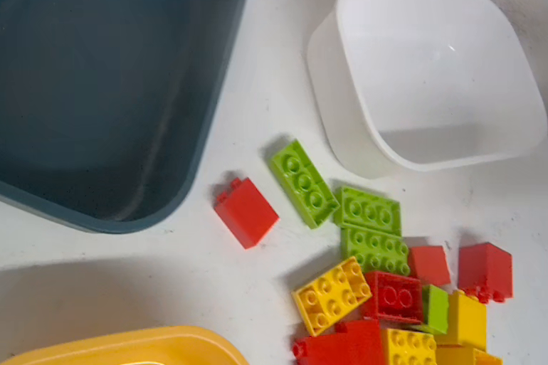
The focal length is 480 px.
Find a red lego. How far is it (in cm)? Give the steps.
Position in the image: (245, 213)
Edges: (228, 190), (264, 236)
Span in pixels = √((264 - 228)² + (236 - 190)²) = 58 px
Real span ≈ 4.1 cm
Depth = focal length × real span / span in pixels = 480 × 4.1 / 58 = 33.9 cm
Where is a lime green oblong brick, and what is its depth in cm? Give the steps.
Position in the image: (298, 177)
Edges: (281, 150), (326, 220)
Span in pixels = √((326 - 281)² + (220 - 150)²) = 83 px
Real span ≈ 6.4 cm
Depth = focal length × real span / span in pixels = 480 × 6.4 / 83 = 37.0 cm
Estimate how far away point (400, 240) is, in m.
0.417
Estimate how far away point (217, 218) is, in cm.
35.8
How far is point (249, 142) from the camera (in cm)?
39.1
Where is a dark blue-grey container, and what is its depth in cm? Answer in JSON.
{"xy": [65, 55], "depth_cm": 34.0}
